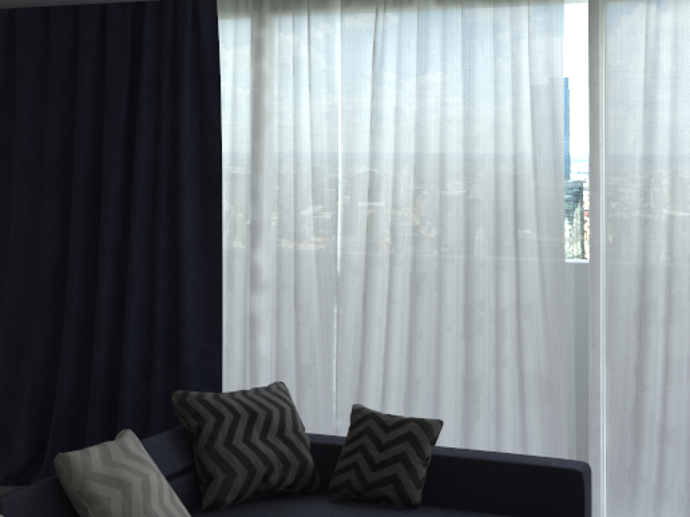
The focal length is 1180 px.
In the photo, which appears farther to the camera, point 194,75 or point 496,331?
point 194,75

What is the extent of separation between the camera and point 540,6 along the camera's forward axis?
17.7 ft

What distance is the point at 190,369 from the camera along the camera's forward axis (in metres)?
6.04

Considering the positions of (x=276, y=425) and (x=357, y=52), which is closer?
(x=276, y=425)

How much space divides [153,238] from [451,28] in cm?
187

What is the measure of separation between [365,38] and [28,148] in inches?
77.9

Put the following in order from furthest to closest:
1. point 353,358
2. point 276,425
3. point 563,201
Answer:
point 353,358
point 563,201
point 276,425

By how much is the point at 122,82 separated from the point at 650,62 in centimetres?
268

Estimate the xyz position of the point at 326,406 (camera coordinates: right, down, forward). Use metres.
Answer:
(-0.09, 0.71, 5.88)

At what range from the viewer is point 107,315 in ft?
20.3

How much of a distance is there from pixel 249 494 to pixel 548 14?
2.50 meters

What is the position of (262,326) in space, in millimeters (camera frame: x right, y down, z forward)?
(-411, 334, 5985)

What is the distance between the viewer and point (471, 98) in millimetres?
5496

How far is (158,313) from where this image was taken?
20.0ft

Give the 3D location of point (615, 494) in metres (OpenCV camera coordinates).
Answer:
(1.18, 1.02, 5.36)

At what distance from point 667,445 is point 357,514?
147 centimetres

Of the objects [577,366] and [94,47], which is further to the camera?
[94,47]

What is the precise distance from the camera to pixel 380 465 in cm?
491

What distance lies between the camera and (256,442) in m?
4.94

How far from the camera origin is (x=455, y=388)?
5.68 metres

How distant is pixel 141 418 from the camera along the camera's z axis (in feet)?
20.4

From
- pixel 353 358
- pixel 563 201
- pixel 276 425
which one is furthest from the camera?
pixel 353 358

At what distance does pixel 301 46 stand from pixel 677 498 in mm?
2697
